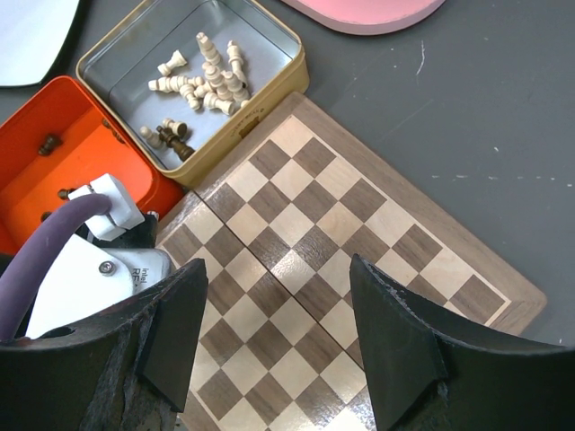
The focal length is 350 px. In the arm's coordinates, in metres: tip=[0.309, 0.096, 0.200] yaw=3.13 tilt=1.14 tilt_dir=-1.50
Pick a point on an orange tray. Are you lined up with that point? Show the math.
Orange tray: pixel (63, 109)
Spot straight below the gripper: (311, 289)
Error right in the picture ~ -0.281 m
Error up in the picture ~ 0.202 m
Picture right, in the arm's axes = (cos(yaw), sin(yaw)) = (cos(3.13), sin(3.13)) = (-1.000, 0.012)
Picture up, in the arm's axes = (-sin(yaw), cos(yaw)) = (-0.012, -1.000)
Move = error right * picture right + error up * picture up = -0.281 * (-1.000, 0.012) + 0.202 * (-0.012, -1.000) = (0.279, -0.205) m
Target = tip + move = (0.309, 0.096) + (0.279, -0.205) = (0.588, -0.109) m
Distance to move = sqrt(0.279**2 + (-0.205)**2) = 0.346 m
Lined up (within 0.02 m)? 0.346 >= 0.02, so no
